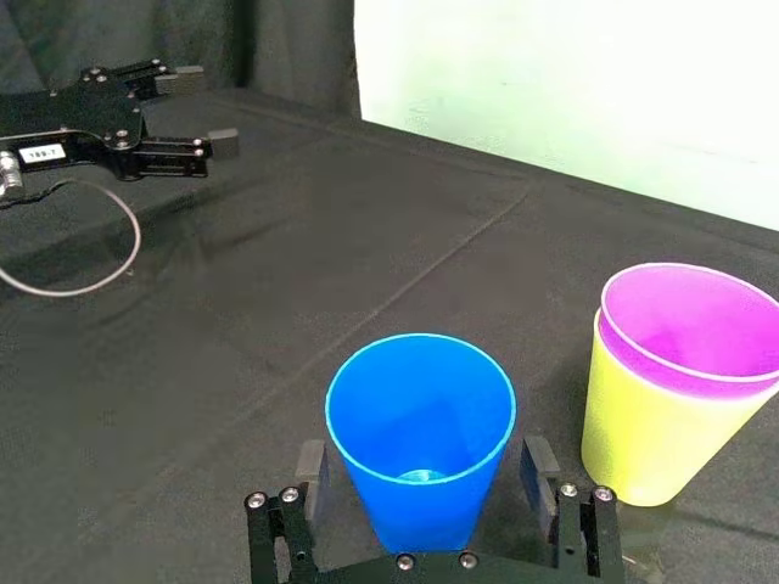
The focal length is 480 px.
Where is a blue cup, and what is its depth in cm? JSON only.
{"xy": [420, 408], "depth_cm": 20.7}
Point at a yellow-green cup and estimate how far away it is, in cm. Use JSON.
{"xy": [650, 437], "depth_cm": 17.4}
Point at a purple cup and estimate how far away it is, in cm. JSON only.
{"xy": [694, 329], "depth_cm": 20.0}
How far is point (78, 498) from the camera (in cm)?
22.9
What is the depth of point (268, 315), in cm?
32.7
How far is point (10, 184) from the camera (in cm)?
25.9
